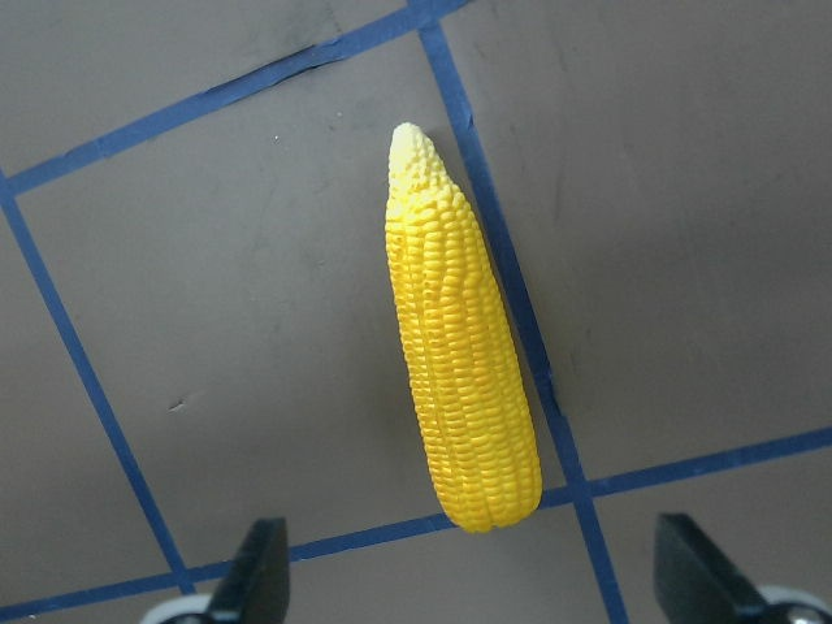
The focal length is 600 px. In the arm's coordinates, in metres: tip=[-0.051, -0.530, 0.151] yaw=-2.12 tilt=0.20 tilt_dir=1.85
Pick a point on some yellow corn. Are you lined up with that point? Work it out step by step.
Yellow corn: pixel (466, 386)
Where the gripper would land: (479, 393)
Error right in the picture ≈ -0.006 m
Error up in the picture ≈ 0.004 m
Picture right, in the arm's axes = (cos(yaw), sin(yaw)) = (cos(-2.12), sin(-2.12)) = (-0.522, -0.853)
Picture up, in the arm's axes = (-sin(yaw), cos(yaw)) = (0.853, -0.522)
Move = error right × picture right + error up × picture up = -0.006 × (-0.522, -0.853) + 0.004 × (0.853, -0.522) = (0.007, 0.003) m
New position = tip + move = (-0.051, -0.530) + (0.007, 0.003) = (-0.044, -0.527) m
Length of the move = √(0.007² + 0.003²) = 0.008 m
Lined up (within 0.02 m)? 0.008 < 0.02, so yes
